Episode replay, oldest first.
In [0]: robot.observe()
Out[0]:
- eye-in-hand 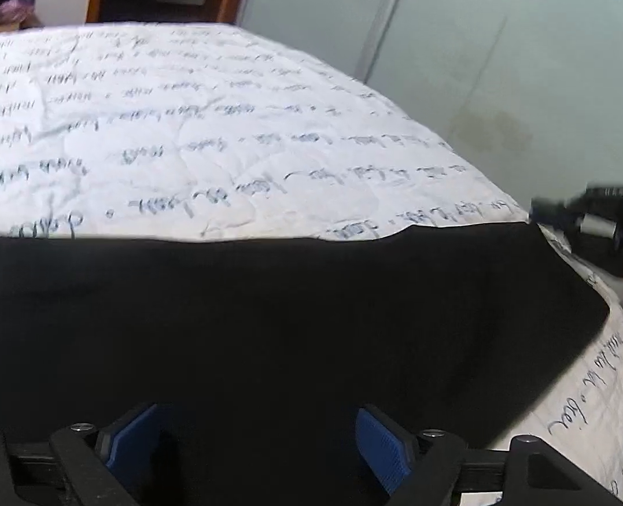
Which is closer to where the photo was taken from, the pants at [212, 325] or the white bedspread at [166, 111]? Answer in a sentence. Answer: Between the pants at [212, 325] and the white bedspread at [166, 111], the one that comes first in depth is the pants.
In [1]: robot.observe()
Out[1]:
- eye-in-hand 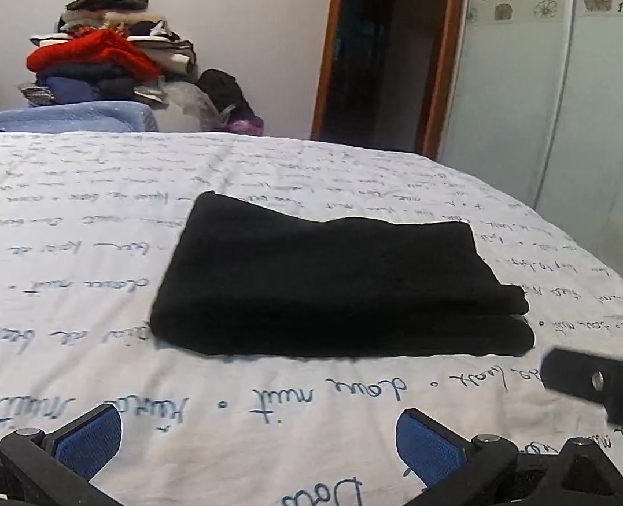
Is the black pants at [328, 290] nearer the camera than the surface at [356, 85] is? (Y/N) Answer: Y
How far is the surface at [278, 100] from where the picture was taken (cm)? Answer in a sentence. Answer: The distance between the lens and the surface at [278, 100] is 273.2 centimetres.
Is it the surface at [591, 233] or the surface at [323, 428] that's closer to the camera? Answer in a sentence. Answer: Between the surface at [591, 233] and the surface at [323, 428], the one more in the foreground is the surface at [323, 428].
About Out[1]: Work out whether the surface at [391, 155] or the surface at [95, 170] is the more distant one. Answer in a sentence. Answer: Between the surface at [391, 155] and the surface at [95, 170], the one lying at greater depth is the surface at [391, 155].
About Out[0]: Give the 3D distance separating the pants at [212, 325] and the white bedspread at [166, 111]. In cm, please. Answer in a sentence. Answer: The pants at [212, 325] and the white bedspread at [166, 111] are 25.5 centimetres apart.
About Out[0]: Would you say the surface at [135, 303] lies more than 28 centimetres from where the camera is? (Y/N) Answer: N
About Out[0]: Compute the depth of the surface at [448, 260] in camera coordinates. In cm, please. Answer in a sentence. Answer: The z-distance from the camera to the surface at [448, 260] is 31.1 centimetres.
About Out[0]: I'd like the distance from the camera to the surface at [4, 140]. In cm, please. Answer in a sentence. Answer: The distance between the lens and the surface at [4, 140] is 27.1 centimetres.
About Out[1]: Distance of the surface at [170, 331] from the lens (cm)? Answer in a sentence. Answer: The range from the camera to the surface at [170, 331] is 25.9 centimetres.
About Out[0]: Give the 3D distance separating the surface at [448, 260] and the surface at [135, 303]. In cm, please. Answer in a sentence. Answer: The Euclidean distance from the surface at [448, 260] to the surface at [135, 303] measures 22.1 centimetres.
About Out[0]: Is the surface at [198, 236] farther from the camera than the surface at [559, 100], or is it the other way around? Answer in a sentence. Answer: Between the surface at [198, 236] and the surface at [559, 100], the more distant from the lens is the surface at [559, 100].
